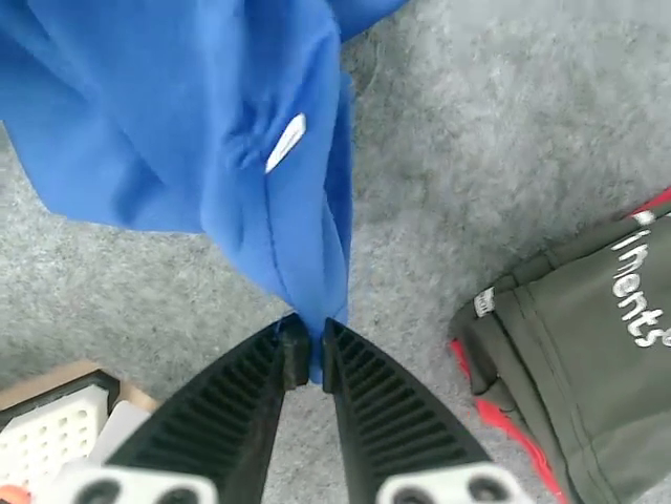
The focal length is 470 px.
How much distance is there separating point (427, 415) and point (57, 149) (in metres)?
0.189

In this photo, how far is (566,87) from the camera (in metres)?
0.237

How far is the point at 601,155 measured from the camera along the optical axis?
0.250m

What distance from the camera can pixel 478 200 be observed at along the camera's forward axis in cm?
24.9

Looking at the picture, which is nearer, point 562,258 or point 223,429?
point 223,429

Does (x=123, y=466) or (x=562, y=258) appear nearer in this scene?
(x=123, y=466)

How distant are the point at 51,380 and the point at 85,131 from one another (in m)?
0.138

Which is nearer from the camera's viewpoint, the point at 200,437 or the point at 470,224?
the point at 200,437

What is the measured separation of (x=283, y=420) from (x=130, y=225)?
0.447 ft

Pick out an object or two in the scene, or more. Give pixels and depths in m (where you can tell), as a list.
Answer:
- blue shirt (263, 137)
- dark shirt (588, 356): 0.249 m
- small white label (284, 141)

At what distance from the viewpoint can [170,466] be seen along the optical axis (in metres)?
0.081

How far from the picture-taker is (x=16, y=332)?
0.787ft

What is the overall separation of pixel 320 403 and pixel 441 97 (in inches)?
7.05

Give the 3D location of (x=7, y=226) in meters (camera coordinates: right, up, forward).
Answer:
(-0.161, 0.012, 0.225)

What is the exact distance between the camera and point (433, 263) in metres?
0.257

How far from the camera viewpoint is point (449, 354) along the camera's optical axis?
0.274m

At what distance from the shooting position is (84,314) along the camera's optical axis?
0.241 m

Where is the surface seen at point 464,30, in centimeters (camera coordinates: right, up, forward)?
(5.6, 10.4, 22.4)
